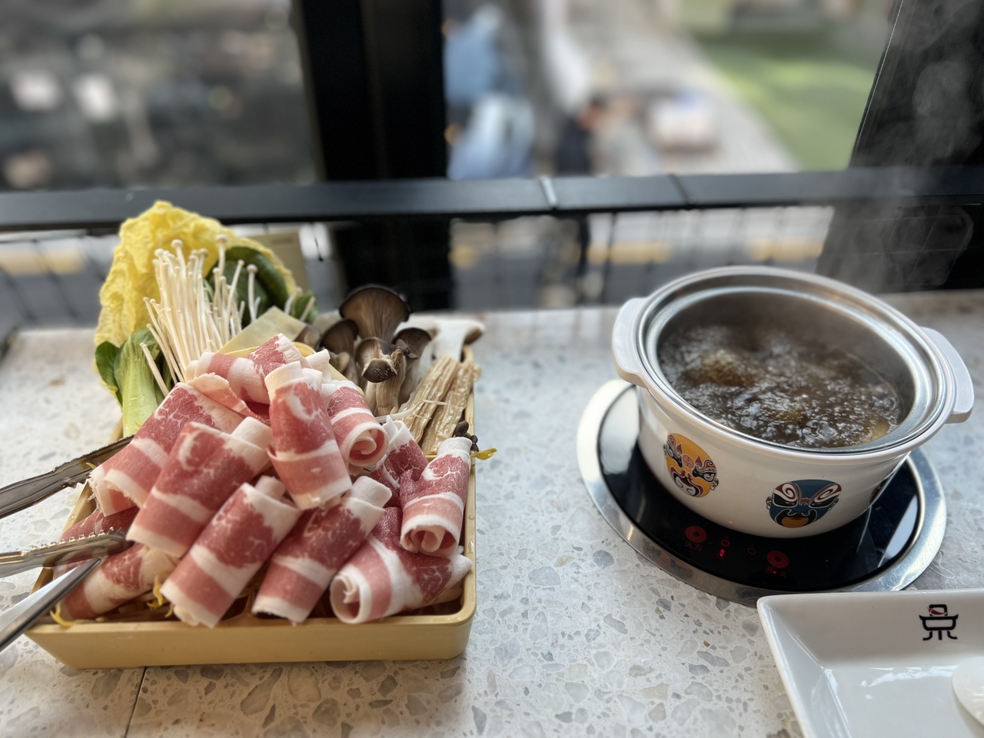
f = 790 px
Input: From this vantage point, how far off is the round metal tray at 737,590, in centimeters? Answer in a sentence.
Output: From the lens, the round metal tray at 737,590 is about 45.3 centimeters away.
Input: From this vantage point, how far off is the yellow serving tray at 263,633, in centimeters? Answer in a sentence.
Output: From the lens, the yellow serving tray at 263,633 is about 39.0 centimeters away.
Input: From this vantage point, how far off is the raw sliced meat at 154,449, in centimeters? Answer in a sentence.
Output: From the lens, the raw sliced meat at 154,449 is about 40.5 centimeters away.
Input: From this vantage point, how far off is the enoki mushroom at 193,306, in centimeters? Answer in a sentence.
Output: From the lens, the enoki mushroom at 193,306 is about 50.7 centimeters away.
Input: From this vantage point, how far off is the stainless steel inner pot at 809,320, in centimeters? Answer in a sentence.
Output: From the lens, the stainless steel inner pot at 809,320 is about 52.2 centimeters away.
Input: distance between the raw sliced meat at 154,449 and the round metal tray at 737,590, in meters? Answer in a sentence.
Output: The distance separating the raw sliced meat at 154,449 and the round metal tray at 737,590 is roughly 0.329 meters.
